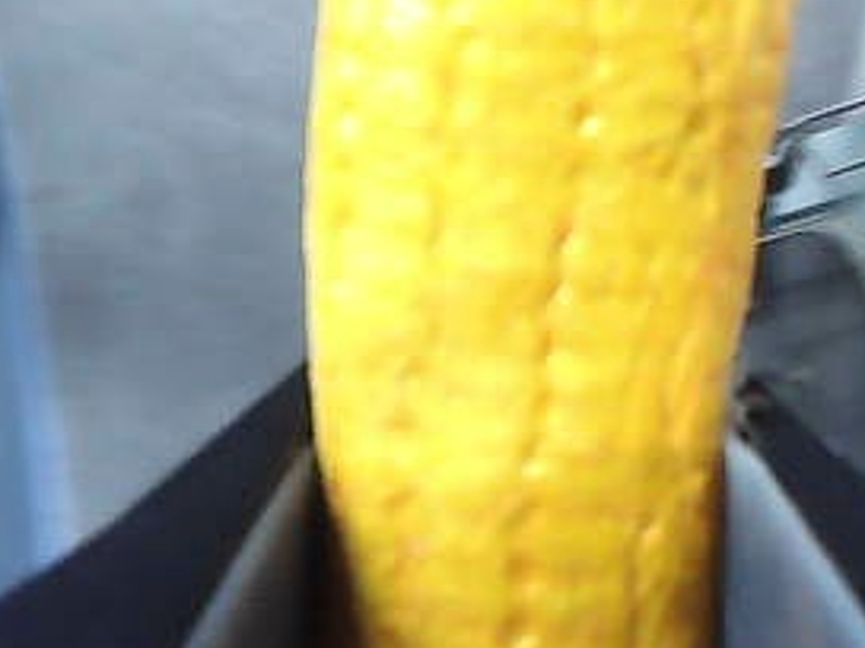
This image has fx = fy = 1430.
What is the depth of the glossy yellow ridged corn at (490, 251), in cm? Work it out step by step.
Actual size ≈ 3.3 cm
Opposite edges: (304, 244), (752, 261)
Size in pixels = √((752 - 304)² + (261 - 244)²) = 448 px
Distance from the camera = focal length × actual size / size in pixels = 1430 × 3.3 / 448 = 10.5 cm
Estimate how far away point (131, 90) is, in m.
0.518
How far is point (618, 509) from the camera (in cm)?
10.3
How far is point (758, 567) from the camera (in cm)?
10.8
